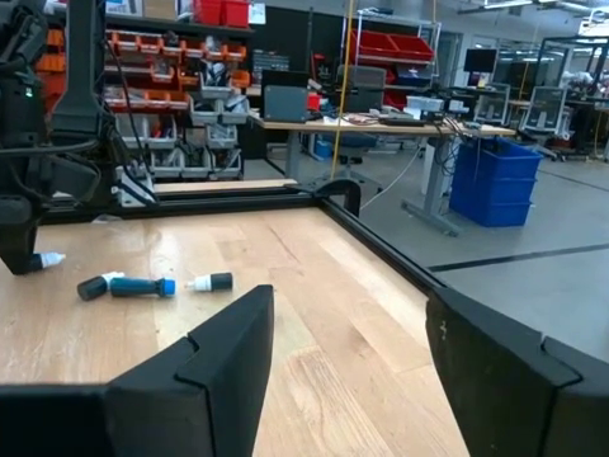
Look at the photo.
<question>Tell me how far into the scene the point at (435, 121) sits, measured from the camera. (in feet) Roughly is fine. Number only.</question>
<answer>9</answer>
<question>Which one is closer up, the point at (225, 59) or the point at (497, 246)?</question>
<answer>point at (225, 59)</answer>
<question>What's the z-distance of the point at (246, 238) from the camera? (in feet) Roughly is fine. Number only.</question>
<answer>2</answer>
<question>Of the point at (482, 137) and the point at (355, 269), which sits deeper in the scene?</question>
<answer>point at (482, 137)</answer>
<question>In this photo, does the point at (132, 343) lie less than 3 ft from the point the shot was taken from?</question>
<answer>Yes.</answer>
<question>For the log: distance between the point at (482, 137) and the point at (435, 121)? (in feet) Roughly is fine. Number only.</question>
<answer>2</answer>
